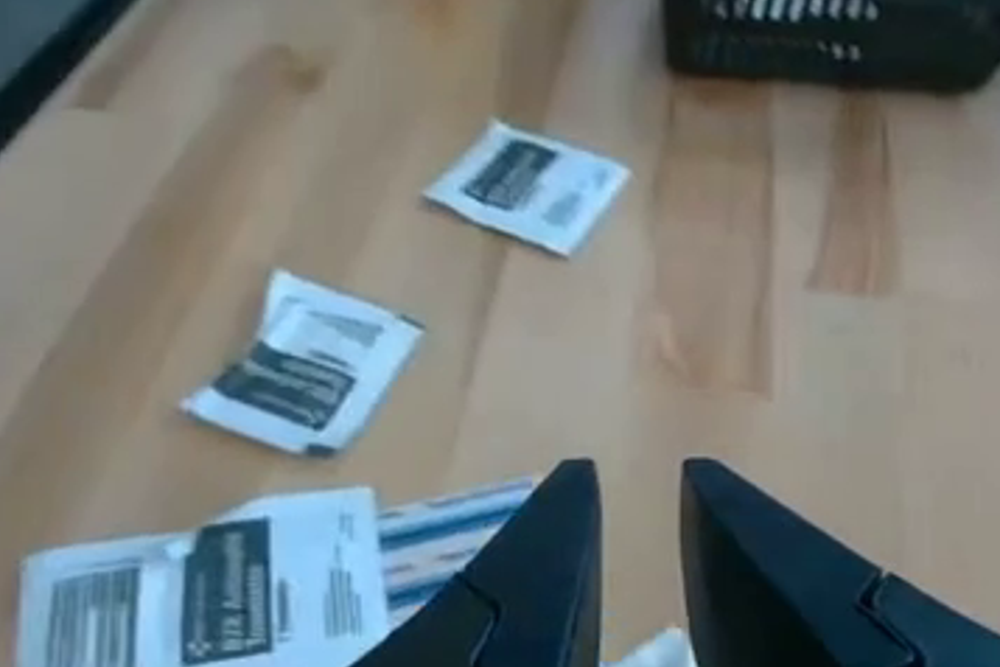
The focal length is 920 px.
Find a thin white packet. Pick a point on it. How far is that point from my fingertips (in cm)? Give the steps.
Where the fingertips would meet: pixel (662, 508), depth: about 10.9 cm
Thin white packet: pixel (225, 609), depth: about 21.3 cm
Ahead = object depth - fingertip depth = 21.3 - 10.9 = 10.4 cm
Right of the fingertips: about -9.2 cm
Down from the fingertips: about 4.2 cm
Straight-line distance = sqrt(ahead^2 + right^2 + down^2) = sqrt(10.4^2 + (-9.2)^2 + 4.2^2) = 14.5 cm
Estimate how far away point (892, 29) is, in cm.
34.2
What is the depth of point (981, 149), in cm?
34.8
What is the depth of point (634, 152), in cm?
33.7
